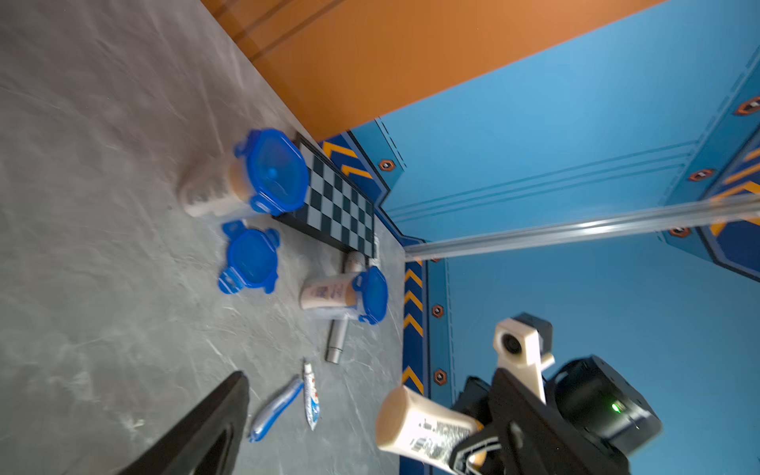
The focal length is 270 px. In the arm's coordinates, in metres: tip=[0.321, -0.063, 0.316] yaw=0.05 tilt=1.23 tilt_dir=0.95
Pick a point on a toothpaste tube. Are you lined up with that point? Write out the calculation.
Toothpaste tube: pixel (310, 386)
Going straight down, the gripper lands at: (75, 359)
Error right in the picture ≈ 0.306 m
Error up in the picture ≈ -0.055 m
Picture right, in the arm's axes = (cos(yaw), sin(yaw)) = (cos(0.05), sin(0.05)) = (0.999, 0.050)
Picture up, in the arm's axes = (-sin(yaw), cos(yaw)) = (-0.050, 0.999)
Move = error right * picture right + error up * picture up = 0.306 * (0.999, 0.050) + (-0.055) * (-0.050, 0.999) = (0.308, -0.040) m
New position = tip + move = (0.321, -0.063) + (0.308, -0.040) = (0.629, -0.103) m
Length of the move = sqrt(0.308^2 + (-0.040)^2) = 0.311 m
Lined up (within 0.02 m)? 0.311 >= 0.02, so no
